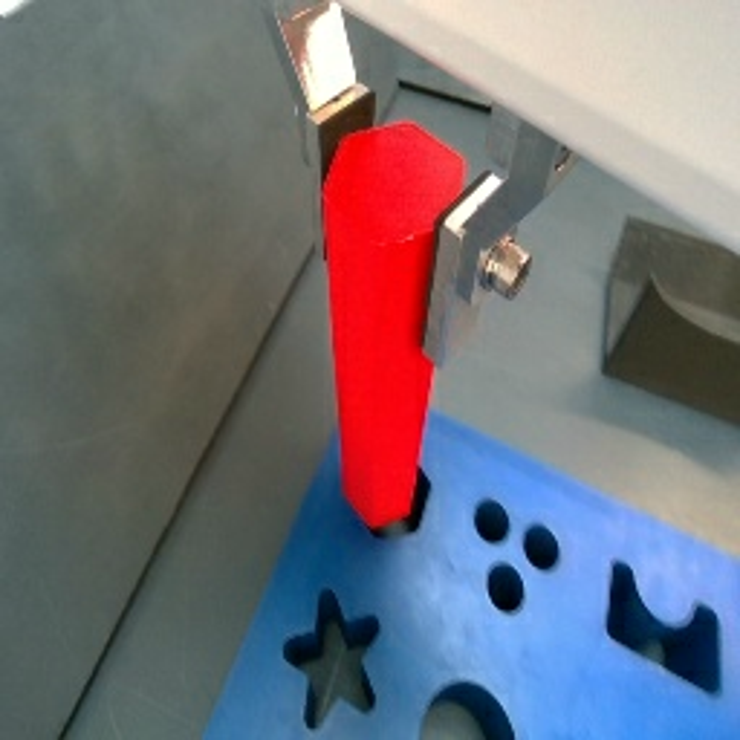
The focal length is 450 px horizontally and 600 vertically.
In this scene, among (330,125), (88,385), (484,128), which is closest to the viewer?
(330,125)

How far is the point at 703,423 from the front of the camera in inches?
12.87

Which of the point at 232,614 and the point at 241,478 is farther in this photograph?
the point at 241,478

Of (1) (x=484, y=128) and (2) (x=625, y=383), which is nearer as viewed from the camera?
(2) (x=625, y=383)

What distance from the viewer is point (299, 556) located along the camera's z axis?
0.769 ft

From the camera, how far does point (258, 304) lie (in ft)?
1.17

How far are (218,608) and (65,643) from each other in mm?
79

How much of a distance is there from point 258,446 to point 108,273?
0.13m

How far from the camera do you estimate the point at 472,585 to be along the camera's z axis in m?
0.23

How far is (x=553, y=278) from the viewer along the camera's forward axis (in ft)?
1.29

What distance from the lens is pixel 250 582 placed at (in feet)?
0.91

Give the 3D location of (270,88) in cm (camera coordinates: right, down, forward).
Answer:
(-7.8, -18.2, 38.3)

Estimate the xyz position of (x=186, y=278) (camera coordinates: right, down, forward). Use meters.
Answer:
(-0.121, -0.049, 0.311)

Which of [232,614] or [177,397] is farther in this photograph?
[177,397]

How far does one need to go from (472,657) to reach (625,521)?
103 mm

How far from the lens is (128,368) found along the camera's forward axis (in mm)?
277

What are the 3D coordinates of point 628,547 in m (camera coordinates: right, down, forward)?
(0.140, 0.069, 0.235)

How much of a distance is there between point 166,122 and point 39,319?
0.13 m

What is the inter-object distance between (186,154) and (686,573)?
359mm

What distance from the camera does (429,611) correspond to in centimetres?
22.1

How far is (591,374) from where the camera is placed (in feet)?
1.14

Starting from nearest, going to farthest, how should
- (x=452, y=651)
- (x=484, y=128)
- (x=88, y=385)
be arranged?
(x=452, y=651)
(x=88, y=385)
(x=484, y=128)

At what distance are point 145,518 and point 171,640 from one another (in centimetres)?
5.6
